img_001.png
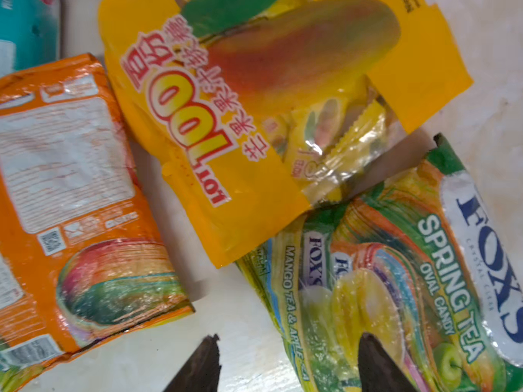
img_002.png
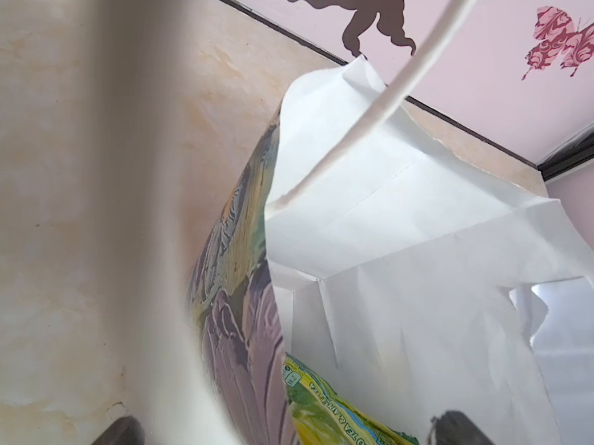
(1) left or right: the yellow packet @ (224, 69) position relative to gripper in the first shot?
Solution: left
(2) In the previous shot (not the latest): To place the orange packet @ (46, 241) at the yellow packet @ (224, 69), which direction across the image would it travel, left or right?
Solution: right
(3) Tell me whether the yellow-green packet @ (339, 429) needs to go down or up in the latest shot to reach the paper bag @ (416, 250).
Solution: up
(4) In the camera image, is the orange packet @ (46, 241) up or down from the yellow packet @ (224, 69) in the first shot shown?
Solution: down
